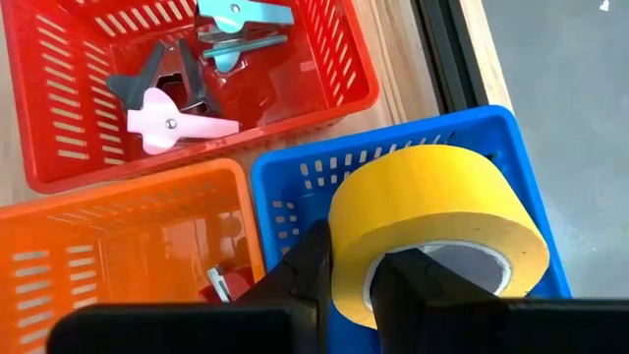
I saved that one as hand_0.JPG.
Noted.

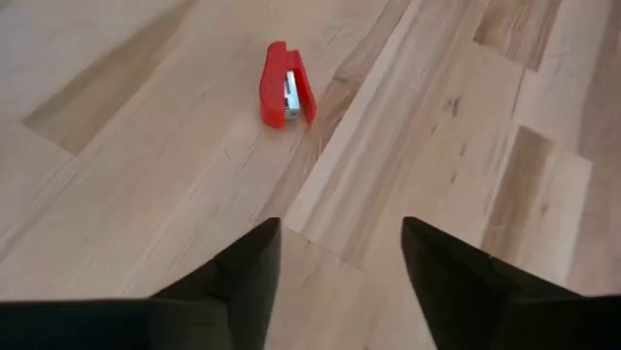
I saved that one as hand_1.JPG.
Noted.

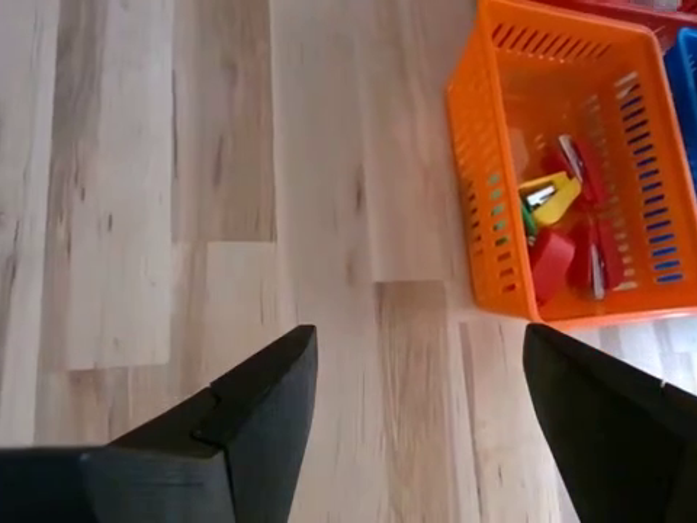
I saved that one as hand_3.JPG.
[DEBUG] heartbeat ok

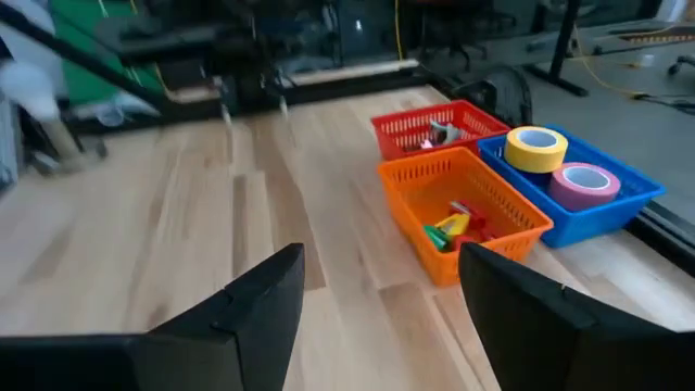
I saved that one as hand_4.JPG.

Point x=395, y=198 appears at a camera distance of thirty-six centimetres.
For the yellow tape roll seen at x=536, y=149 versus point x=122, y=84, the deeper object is point x=122, y=84.
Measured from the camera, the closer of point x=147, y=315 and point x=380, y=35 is point x=147, y=315.
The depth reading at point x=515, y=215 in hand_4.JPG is thirty-four centimetres.
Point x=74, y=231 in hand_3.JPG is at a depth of nineteen centimetres.
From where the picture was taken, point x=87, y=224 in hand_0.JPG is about sixteen centimetres away.
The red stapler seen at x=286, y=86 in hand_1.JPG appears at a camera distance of fifteen centimetres.
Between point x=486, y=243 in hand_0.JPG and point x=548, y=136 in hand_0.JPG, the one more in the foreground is point x=486, y=243 in hand_0.JPG.
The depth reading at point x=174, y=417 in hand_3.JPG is seven centimetres.
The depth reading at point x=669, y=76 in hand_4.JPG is two hundred ninety-four centimetres.
